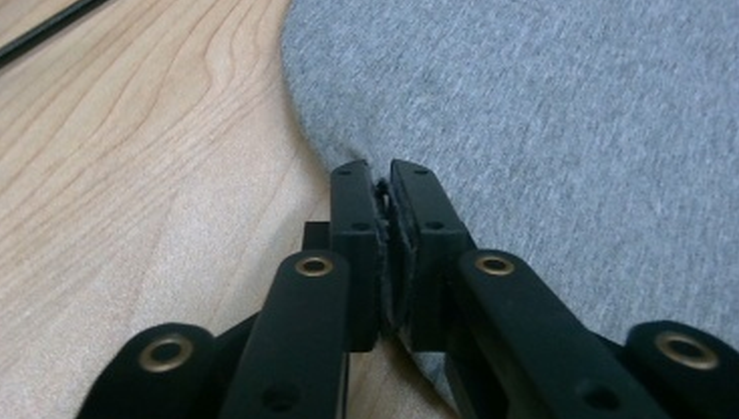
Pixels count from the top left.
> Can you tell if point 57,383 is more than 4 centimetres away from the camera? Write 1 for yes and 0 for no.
1
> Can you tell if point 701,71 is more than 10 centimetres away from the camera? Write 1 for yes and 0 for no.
1
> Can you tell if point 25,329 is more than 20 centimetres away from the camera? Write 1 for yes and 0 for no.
0
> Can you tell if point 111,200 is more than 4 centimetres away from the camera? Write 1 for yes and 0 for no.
1
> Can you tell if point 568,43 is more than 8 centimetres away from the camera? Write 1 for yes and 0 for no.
1
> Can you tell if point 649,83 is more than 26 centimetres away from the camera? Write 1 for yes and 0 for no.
0
